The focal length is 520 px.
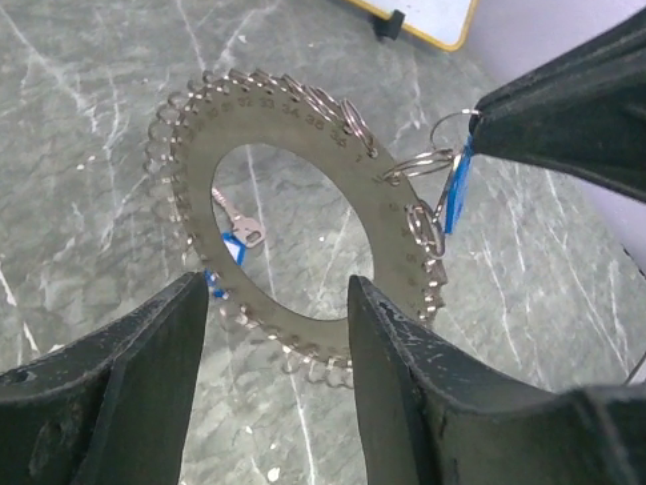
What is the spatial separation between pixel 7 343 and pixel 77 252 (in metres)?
0.064

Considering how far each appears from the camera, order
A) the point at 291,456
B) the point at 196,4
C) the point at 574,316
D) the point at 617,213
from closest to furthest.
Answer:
1. the point at 291,456
2. the point at 196,4
3. the point at 574,316
4. the point at 617,213

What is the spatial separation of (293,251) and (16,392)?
32.1cm

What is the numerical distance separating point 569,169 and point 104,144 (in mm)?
301

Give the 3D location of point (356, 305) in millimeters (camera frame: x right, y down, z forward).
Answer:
(8, 15, 128)

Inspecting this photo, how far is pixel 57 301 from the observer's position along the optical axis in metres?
0.289

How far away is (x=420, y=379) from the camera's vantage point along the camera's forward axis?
0.257 ft

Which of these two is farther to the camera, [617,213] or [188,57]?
[617,213]

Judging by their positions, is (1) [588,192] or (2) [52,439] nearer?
(2) [52,439]

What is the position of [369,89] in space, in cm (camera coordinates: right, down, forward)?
(4.7, -15.4, 52.5)

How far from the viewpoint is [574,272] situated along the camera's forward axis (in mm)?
557

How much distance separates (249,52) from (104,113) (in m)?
0.159

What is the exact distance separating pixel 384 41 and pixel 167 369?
544mm

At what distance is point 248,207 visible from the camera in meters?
0.385

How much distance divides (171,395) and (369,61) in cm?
49.8

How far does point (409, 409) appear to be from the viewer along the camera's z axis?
0.227ft

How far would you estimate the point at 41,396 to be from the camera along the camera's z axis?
64 millimetres

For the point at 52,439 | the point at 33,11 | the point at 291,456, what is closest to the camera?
the point at 52,439

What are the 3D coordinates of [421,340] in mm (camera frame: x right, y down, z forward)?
(18, 18, 96)

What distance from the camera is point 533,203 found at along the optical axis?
578mm

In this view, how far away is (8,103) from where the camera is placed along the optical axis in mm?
326

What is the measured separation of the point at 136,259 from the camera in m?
0.324

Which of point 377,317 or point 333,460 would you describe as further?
point 333,460
